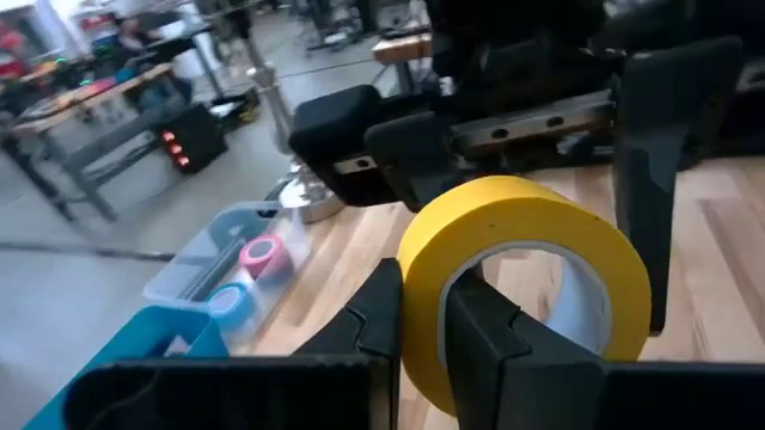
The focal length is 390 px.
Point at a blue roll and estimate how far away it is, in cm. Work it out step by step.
Location: (230, 300)
Edge pixels: (214, 317), (249, 294)
Size in pixels = √((249 − 214)² + (317 − 294)²) = 42 px
True size ≈ 5.2 cm
Distance from the camera = focal length × true size / size in pixels = 390 × 5.2 / 42 = 48.3 cm
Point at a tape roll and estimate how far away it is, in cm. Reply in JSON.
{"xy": [500, 214], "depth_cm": 8.5}
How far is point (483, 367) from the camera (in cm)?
6.8
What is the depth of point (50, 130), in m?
2.805
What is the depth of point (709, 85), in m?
0.111
